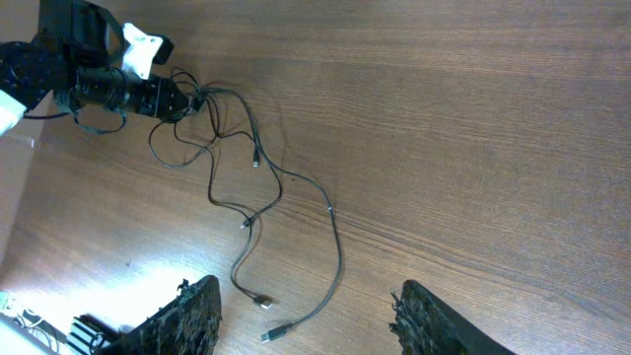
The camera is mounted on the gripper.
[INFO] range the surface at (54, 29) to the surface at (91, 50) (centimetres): 4
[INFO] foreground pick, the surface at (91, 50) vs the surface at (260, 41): surface at (91, 50)
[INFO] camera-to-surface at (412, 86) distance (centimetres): 48
